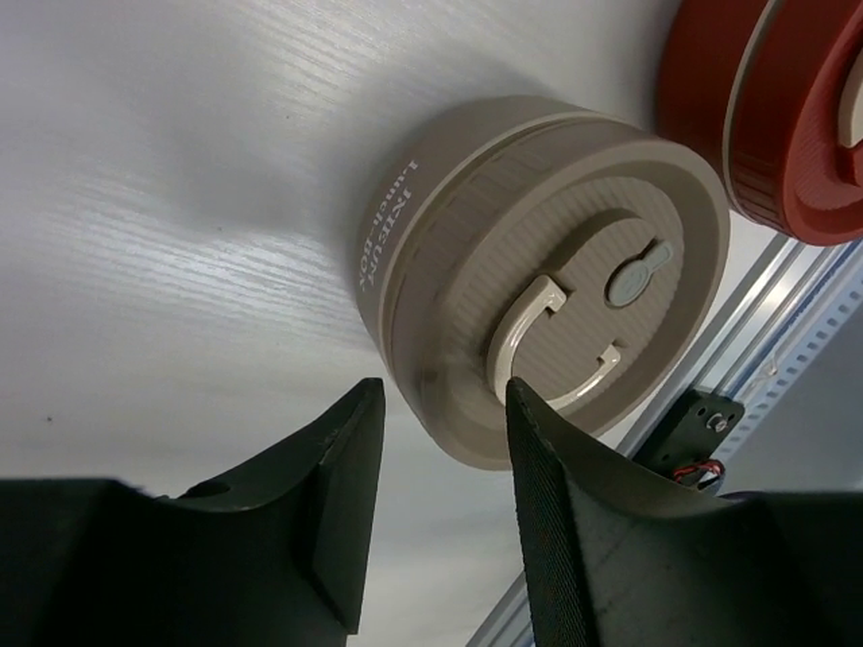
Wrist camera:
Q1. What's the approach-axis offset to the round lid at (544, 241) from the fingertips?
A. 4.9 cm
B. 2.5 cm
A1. B

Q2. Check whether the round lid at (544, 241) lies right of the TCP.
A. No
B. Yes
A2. B

